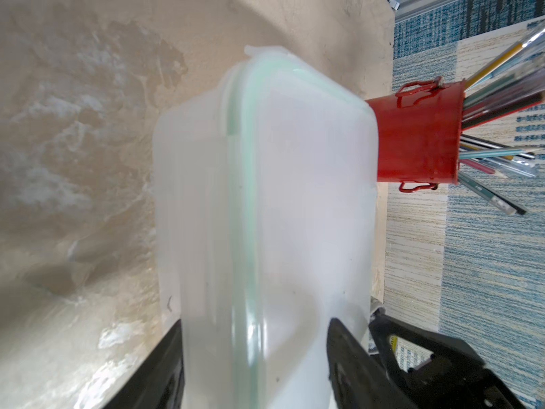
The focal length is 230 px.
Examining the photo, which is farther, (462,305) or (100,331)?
(462,305)

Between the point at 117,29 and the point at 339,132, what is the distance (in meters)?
0.110

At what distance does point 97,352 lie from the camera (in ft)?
0.334

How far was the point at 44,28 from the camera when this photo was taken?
79 mm

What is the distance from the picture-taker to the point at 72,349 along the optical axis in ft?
0.309

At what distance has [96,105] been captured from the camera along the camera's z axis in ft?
0.306

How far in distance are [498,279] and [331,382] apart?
54.9 cm

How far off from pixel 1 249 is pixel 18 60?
64 mm

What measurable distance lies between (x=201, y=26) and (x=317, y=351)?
176mm

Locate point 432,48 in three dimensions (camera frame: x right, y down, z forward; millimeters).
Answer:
(315, -289, 462)

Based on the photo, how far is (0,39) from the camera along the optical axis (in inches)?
2.79

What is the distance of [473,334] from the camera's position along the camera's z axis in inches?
19.61

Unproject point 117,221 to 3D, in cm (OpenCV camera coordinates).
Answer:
(-7.3, 0.7, 10.4)

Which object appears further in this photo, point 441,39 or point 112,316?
point 441,39

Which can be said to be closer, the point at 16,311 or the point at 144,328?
the point at 16,311

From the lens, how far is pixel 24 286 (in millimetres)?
81

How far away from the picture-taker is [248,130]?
0.215ft

